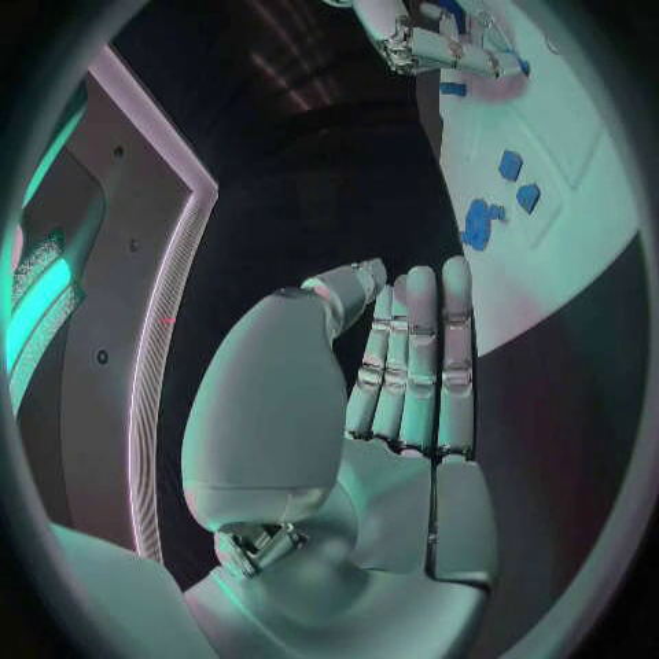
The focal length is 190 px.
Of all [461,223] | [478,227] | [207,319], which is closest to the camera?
[478,227]

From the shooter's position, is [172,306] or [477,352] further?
[172,306]

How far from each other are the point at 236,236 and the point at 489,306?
1.32 m

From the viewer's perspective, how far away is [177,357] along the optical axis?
1124 mm

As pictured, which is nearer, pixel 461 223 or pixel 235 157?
pixel 461 223

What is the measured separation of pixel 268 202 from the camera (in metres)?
1.02

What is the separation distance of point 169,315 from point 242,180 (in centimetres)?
108.9

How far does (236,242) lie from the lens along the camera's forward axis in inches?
42.21

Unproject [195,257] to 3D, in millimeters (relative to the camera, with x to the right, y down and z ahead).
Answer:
(-1200, -506, 1320)

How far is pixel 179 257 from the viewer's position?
1.22 metres

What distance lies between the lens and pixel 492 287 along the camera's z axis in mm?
202

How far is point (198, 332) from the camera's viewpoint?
106.4cm

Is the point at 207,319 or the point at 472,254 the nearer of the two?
the point at 472,254

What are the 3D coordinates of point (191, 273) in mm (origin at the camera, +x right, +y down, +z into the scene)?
(-1201, -378, 1284)

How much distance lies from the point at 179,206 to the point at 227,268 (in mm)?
886

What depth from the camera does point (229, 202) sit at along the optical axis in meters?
1.26

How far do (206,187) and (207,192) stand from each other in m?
0.05

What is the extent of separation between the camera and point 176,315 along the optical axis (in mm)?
1212

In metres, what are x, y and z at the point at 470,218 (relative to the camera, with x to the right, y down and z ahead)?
(0.220, -0.139, 0.220)

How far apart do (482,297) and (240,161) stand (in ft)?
5.84

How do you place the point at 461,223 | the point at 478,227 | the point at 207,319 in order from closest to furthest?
the point at 478,227
the point at 461,223
the point at 207,319

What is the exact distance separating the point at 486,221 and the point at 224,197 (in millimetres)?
1868

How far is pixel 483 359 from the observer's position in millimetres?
234
